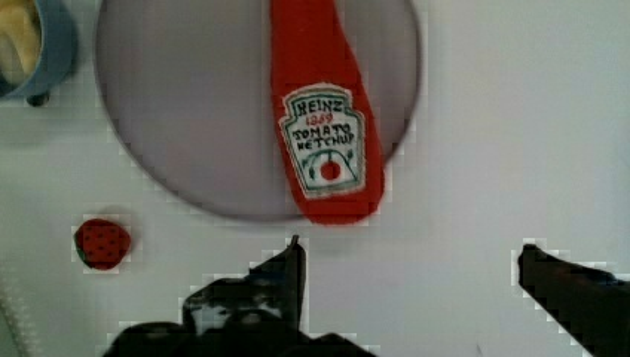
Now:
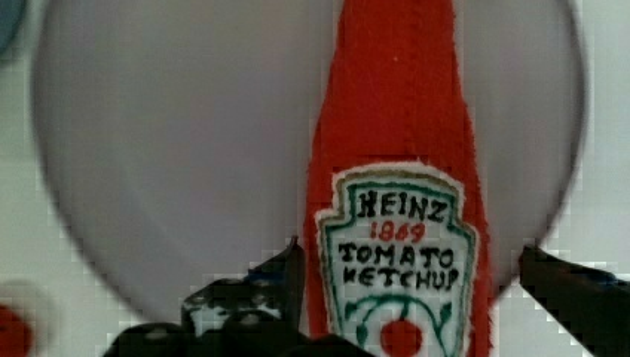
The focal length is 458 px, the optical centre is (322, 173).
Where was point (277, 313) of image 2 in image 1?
on the gripper
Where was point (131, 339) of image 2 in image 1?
on the gripper
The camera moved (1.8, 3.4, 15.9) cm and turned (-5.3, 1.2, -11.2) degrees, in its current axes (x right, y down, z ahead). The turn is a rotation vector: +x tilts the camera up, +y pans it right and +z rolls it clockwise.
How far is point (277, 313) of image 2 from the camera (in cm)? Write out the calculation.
Same point in image 1: it moves with the camera, so can't triangulate
Depth by eye ≈ 10.6 cm
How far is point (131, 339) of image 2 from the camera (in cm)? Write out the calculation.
Same point in image 1: it moves with the camera, so can't triangulate
Depth by eye ≈ 9.1 cm
